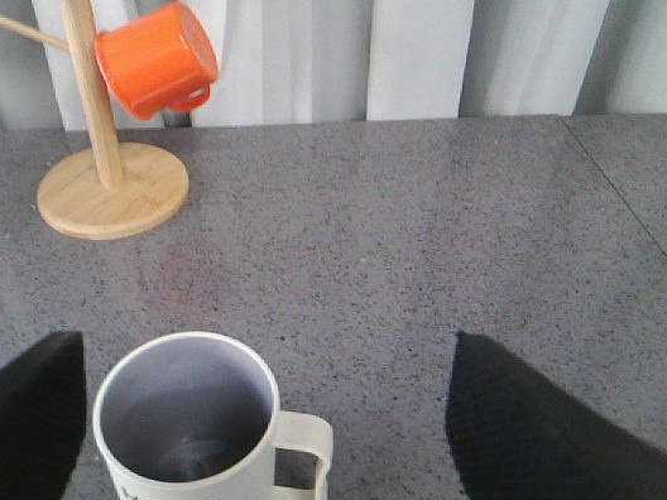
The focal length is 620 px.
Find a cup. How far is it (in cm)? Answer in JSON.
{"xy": [191, 424], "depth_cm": 35.9}
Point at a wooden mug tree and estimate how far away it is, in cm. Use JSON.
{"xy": [113, 191], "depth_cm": 54.7}
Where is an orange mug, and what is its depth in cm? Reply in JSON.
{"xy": [158, 65], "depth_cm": 45.5}
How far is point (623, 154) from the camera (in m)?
0.598
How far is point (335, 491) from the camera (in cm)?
35.1
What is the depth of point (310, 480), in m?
0.357
